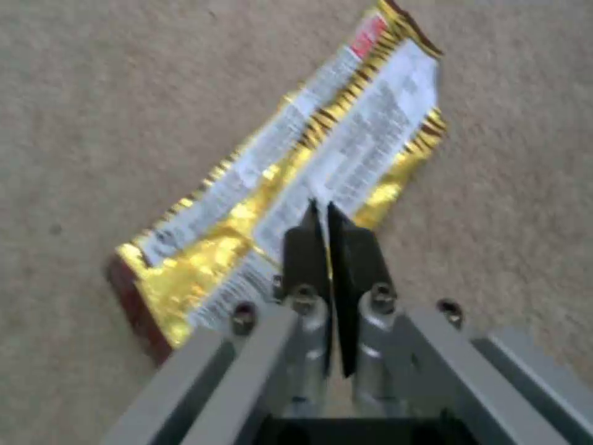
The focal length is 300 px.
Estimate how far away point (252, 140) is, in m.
0.163
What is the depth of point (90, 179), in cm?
14.8
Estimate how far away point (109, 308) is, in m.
0.136
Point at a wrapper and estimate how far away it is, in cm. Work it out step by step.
Location: (351, 152)
Edges: (140, 336), (440, 54)
Apparent size = sqrt((440 - 140)^2 + (336 - 54)^2) = 412 px
Real size ≈ 21.9 cm
Depth = focal length * real size / apparent size = 300 * 21.9 / 412 = 15.9 cm
